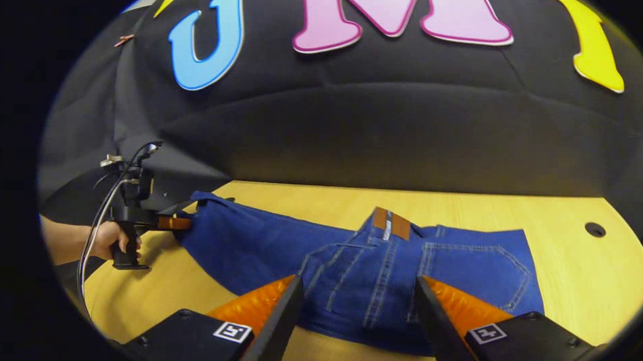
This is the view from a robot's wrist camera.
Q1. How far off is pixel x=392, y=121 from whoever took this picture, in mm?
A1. 378

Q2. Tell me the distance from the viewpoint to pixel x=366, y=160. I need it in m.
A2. 0.462

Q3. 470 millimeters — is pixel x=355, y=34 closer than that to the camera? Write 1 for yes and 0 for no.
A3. 1

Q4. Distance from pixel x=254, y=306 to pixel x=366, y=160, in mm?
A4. 407

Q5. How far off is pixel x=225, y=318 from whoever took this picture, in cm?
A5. 8.4

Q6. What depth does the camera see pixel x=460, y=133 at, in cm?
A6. 33.4

